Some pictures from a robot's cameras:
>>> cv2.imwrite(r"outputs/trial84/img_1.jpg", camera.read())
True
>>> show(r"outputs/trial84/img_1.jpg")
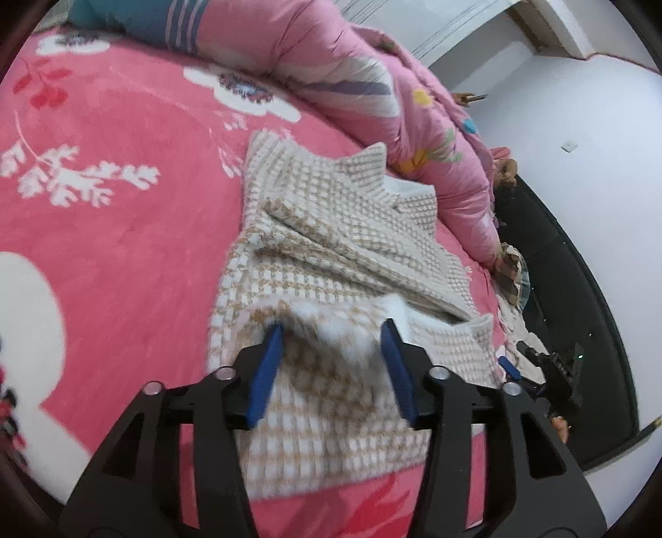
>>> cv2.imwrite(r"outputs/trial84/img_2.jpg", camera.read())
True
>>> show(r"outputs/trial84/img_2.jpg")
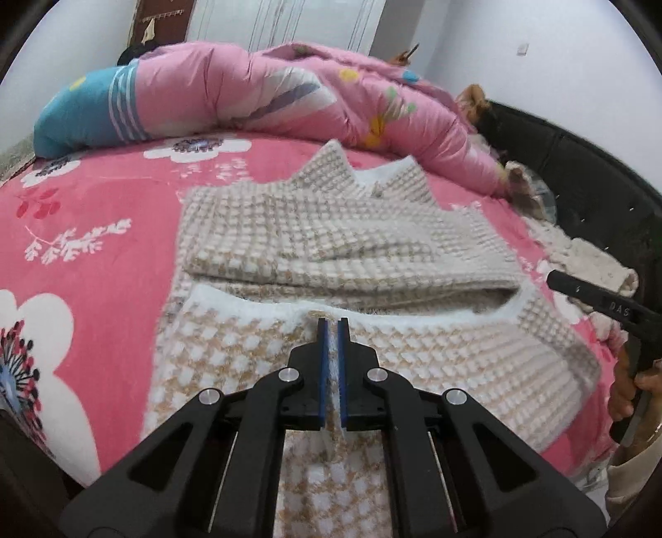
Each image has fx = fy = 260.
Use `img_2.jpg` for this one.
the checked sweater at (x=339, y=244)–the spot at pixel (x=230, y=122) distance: 57.7 centimeters
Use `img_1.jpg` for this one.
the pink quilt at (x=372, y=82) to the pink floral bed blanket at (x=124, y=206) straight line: 54.2 centimeters
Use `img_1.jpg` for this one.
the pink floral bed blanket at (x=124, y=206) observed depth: 13.7 centimeters
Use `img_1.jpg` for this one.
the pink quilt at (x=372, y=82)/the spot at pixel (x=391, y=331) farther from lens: the pink quilt at (x=372, y=82)
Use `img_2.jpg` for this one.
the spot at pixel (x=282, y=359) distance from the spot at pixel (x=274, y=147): 53.4 centimeters
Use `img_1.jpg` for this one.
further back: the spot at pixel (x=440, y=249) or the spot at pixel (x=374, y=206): the spot at pixel (x=440, y=249)
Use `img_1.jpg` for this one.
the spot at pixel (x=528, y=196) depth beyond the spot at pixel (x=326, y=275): 77.2 centimeters
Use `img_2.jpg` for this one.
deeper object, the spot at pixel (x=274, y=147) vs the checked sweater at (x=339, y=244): the spot at pixel (x=274, y=147)
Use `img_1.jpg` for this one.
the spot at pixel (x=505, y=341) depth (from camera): 55.0 centimeters
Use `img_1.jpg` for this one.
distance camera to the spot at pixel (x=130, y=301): 11.6 centimeters
